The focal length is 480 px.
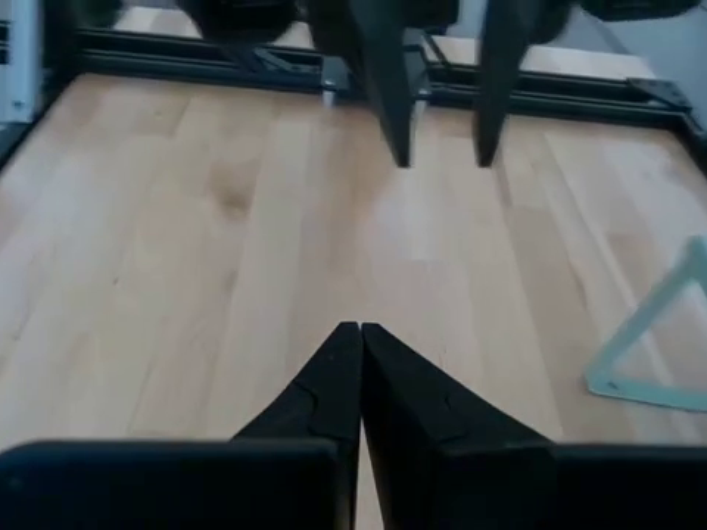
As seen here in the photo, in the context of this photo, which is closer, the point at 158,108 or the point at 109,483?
the point at 109,483

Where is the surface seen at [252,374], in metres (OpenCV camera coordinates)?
(-0.069, 0.075, 0.323)

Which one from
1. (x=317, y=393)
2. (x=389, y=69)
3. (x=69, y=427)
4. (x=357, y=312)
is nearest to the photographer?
(x=317, y=393)

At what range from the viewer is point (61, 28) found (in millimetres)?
500

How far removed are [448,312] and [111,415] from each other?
9.84 inches

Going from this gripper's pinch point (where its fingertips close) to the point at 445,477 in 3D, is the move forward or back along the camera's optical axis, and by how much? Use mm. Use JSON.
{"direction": "back", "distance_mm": 54}

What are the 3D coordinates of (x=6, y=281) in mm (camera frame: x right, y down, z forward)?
(-263, 13, 342)

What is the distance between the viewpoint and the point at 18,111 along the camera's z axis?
0.47 metres

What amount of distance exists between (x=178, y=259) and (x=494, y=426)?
1.157 feet

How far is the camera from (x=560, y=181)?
1.659 feet

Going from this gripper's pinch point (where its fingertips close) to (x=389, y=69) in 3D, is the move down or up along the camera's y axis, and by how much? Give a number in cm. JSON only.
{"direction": "up", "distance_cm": 8.8}

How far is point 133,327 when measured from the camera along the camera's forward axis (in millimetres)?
332

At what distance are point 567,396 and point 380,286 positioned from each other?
0.507 ft

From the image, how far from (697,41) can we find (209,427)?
3.51 meters

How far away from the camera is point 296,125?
51.5cm

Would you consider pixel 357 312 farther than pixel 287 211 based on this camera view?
No

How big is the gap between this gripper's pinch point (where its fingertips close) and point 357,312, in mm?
258

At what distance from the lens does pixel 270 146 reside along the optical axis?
1.598 feet

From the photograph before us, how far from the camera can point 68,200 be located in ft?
1.32

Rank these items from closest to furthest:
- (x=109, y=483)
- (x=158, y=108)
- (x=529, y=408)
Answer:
(x=109, y=483) < (x=529, y=408) < (x=158, y=108)

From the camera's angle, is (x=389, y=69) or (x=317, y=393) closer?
(x=317, y=393)

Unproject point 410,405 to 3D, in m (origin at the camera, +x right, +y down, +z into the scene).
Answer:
(0.008, 0.020, 0.069)

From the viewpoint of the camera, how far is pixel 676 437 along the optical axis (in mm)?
336

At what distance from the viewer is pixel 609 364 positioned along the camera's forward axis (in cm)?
33.4

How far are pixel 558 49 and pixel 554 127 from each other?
0.21 meters

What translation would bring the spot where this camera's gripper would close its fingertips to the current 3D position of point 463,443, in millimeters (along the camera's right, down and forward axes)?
(11, 4, -51)

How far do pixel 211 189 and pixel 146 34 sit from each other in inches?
10.94
